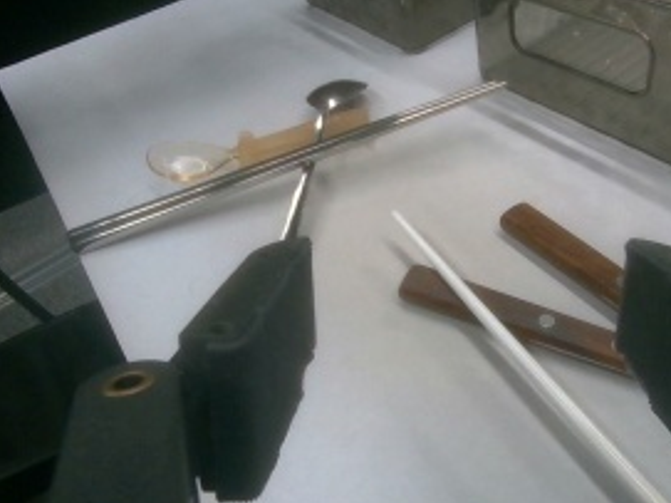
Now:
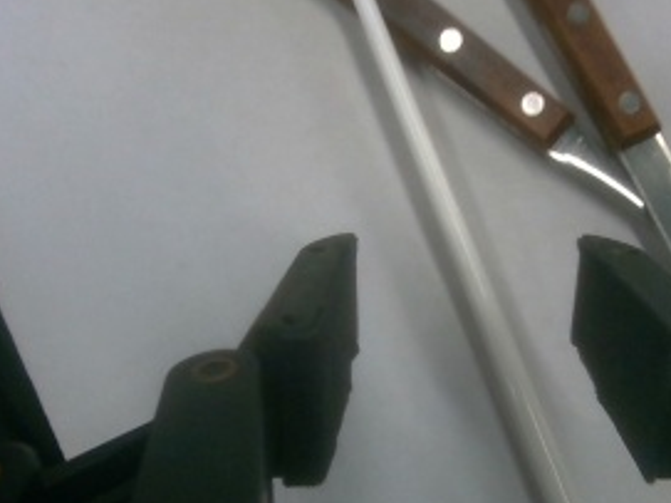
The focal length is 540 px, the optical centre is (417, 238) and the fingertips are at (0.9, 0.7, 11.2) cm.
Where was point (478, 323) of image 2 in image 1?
out of view
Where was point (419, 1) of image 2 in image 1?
[517, 303]
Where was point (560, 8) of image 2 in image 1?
[610, 282]
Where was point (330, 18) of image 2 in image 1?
[458, 333]
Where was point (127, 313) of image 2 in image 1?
out of view
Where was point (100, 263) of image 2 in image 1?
out of view
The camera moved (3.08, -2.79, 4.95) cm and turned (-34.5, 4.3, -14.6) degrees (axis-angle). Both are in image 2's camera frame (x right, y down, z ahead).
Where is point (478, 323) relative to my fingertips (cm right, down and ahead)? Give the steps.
Same point in image 1: out of view, so can't triangulate
Depth ~ 13.8 cm
Right of the camera = (x - centre x) * depth / focal length = (478 - 417) * 13.8 / 540 = 1.6 cm
Down from the camera = (y - centre y) * depth / focal length = (323 - 238) * 13.8 / 540 = 2.2 cm
Offset = (right, down, depth) - fingertips = (1.6, 2.2, 13.8) - (0.9, 0.7, 11.2) = (0.7, 1.5, 2.6) cm
Is that point where the fingertips would close? no
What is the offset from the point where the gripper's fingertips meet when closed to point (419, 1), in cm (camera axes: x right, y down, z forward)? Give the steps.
Same point in image 1: (517, 303)
Lens distortion: small
Corrected for the turn = (517, 303) rotated by (34.5, -4.3, 14.6) degrees = (507, -18)
Parallax in x = 507 - 419 = 88 px
Pixels from centre = 507 - 417 = 90 px
Depth = (focal length * move right - pixels from centre * move ahead) / parallax = (540 * 3.08 - 90 * 4.95) / 88 = (1663.2 - 445.5) / 88 = 1217.7 / 88 = 13.8 cm
Right of the camera = (x - centre x) * depth / focal length = (419 - 417) * 13.8 / 540 = 0.1 cm
Down from the camera = (y - centre y) * depth / focal length = (1 - 238) * 13.8 / 540 = -6.1 cm
Offset = (right, down, depth) - fingertips = (0.1, -6.1, 13.8) - (0.9, 0.7, 11.2) = (-0.8, -6.8, 2.6) cm
Is that point where the fingertips would close? no
